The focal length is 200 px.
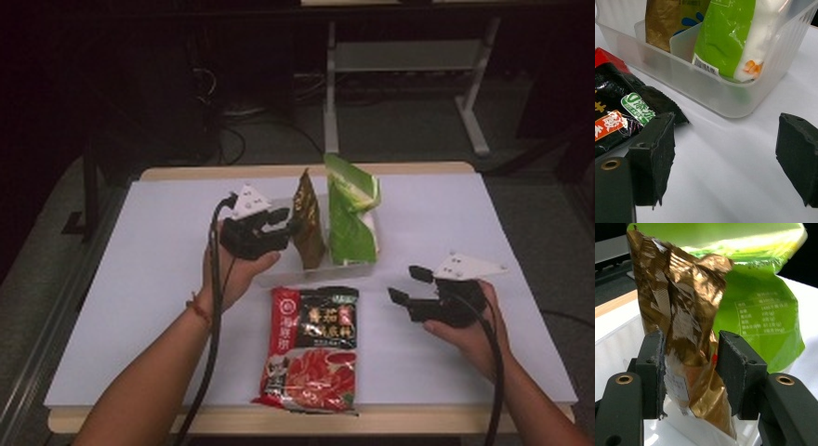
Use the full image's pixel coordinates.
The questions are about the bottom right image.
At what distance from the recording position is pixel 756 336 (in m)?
0.196

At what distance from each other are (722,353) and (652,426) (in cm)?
15.3

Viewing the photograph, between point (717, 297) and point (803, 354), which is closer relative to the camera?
point (717, 297)

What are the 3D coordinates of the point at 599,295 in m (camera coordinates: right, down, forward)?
(-0.876, -0.318, 1.536)

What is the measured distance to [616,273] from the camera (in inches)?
71.95

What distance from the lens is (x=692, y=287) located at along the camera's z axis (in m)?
0.072

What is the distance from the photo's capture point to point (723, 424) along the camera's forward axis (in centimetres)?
14.9

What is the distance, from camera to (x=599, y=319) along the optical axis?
1.076 ft

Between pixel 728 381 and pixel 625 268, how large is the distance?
212.0 centimetres

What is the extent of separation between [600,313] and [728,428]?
31.3 centimetres

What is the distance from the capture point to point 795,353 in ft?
0.675

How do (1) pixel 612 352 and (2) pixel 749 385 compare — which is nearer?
(2) pixel 749 385

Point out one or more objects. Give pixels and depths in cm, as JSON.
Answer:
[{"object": "green bag", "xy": [760, 316], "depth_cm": 19.0}, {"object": "crinkled gold bag", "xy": [681, 316], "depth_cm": 8.4}]

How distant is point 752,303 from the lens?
0.189m

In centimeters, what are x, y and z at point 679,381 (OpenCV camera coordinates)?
(-1.4, 2.3, 9.9)

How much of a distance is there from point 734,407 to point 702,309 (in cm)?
4.2

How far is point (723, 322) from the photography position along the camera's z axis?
0.206 metres
